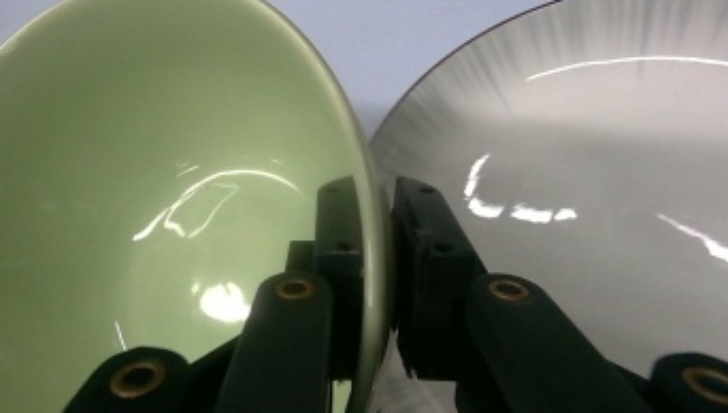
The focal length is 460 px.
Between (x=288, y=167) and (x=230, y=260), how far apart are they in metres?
0.04

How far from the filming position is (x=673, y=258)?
0.15 meters

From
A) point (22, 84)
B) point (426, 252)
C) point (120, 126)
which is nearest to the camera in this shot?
point (426, 252)

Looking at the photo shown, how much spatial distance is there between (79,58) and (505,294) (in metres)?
0.14

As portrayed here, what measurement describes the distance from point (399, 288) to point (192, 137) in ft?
0.39

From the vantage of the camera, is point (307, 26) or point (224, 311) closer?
point (224, 311)

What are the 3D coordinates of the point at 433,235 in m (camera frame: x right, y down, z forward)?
(0.012, 0.005, 0.080)

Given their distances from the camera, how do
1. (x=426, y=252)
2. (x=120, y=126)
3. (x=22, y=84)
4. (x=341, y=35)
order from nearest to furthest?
(x=426, y=252) → (x=22, y=84) → (x=120, y=126) → (x=341, y=35)

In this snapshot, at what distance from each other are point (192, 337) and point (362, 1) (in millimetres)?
195

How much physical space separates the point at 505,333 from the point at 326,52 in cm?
21.6

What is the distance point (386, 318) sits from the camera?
0.248 feet

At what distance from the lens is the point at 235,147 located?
171 millimetres

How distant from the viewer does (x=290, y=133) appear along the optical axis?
0.493 feet

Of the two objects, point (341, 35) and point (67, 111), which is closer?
point (67, 111)

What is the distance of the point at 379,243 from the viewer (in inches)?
3.06

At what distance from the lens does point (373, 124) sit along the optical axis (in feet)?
0.71

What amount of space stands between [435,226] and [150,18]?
10.2 centimetres

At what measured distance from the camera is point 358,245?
7.9cm

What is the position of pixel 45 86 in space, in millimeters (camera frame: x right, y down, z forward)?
(-106, -40, 145)

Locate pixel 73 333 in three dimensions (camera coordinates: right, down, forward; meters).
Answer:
(-0.108, 0.047, 0.165)

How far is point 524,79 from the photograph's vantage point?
0.18 m

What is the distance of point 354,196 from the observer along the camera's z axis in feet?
0.31

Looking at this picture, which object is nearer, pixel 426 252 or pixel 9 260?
pixel 426 252
